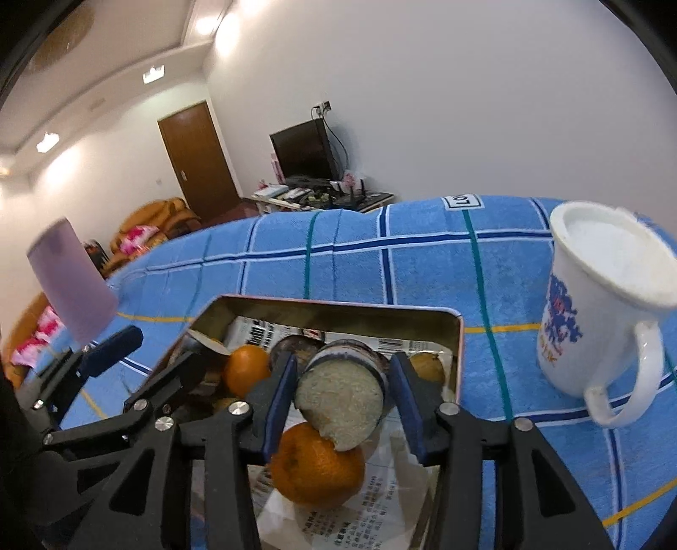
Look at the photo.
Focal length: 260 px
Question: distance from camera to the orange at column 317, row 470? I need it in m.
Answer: 0.091 metres

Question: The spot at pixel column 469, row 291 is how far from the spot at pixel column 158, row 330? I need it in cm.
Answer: 35.9 centimetres

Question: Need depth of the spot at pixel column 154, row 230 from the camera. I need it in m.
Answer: 2.771 metres

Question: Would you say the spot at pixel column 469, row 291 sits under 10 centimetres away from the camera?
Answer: no

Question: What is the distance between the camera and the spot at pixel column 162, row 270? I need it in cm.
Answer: 33.3 centimetres

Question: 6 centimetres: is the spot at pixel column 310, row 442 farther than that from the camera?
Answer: yes

